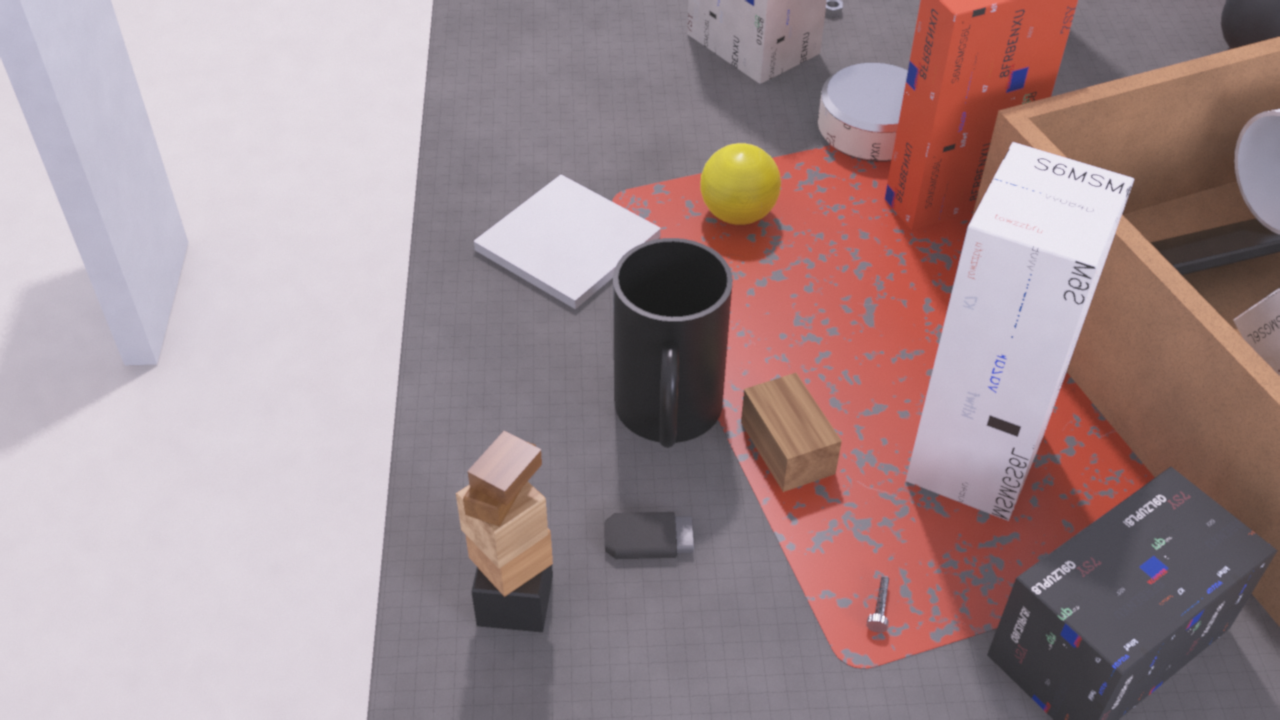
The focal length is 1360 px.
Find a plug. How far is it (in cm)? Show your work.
Position in the image: (648, 535)
Opposite edges: (605, 535), (692, 535)
Span in pixels = 692 - 605 = 87 px
Real span ≈ 5.0 cm
Depth = focal length × real span / span in pixels = 1360 × 5.0 / 87 = 78.2 cm
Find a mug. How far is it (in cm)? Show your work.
Position in the image: (670, 341)
Opposite edges: (673, 238), (673, 445)
Span in pixels = 445 - 238 = 207 px
Real span ≈ 12.4 cm
Depth = focal length × real span / span in pixels = 1360 × 12.4 / 207 = 81.5 cm
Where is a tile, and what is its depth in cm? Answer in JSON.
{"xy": [565, 240], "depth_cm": 94.7}
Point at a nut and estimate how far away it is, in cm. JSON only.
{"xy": [833, 8], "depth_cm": 114.7}
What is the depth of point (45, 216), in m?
2.155
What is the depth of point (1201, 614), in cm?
67.3
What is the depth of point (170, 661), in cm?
161.7
